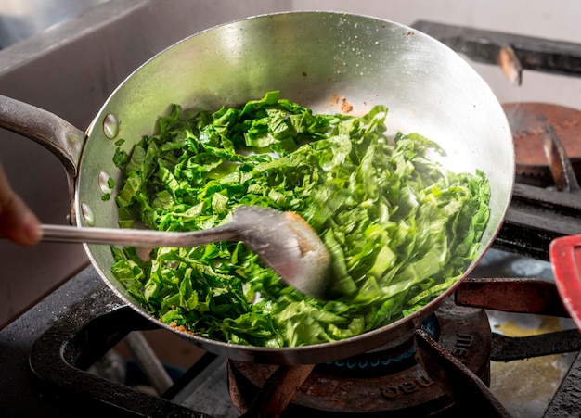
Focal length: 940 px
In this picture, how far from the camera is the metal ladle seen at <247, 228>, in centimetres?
60 centimetres.
